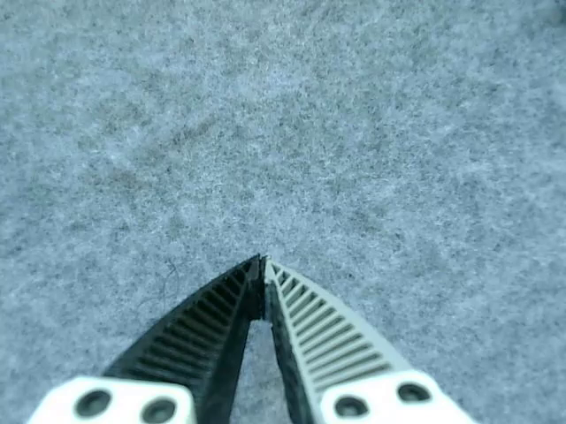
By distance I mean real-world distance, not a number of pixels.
How far from the spot at [103, 276] is the spot at [338, 208]? Answer: 8.6 cm
Is distance camera to the spot at [103, 276] smaller than 6 cm? Answer: nope
how far between the spot at [489, 26] and the spot at [416, 349] Answer: 11.8 cm
Could you estimate how far the spot at [441, 40] is from the camera? Answer: 14.6 cm
Depth of the spot at [262, 124] from the viewer? Answer: 14.6 cm
Determine whether the spot at [174, 315] is positioned at a distance of less than 13 cm from the camera. Answer: yep
Straight-line distance, the spot at [441, 40] to the spot at [174, 315]? Answer: 13.1 cm
Checking: how far is the spot at [338, 208] from my camera right now? Answer: 14.2 cm
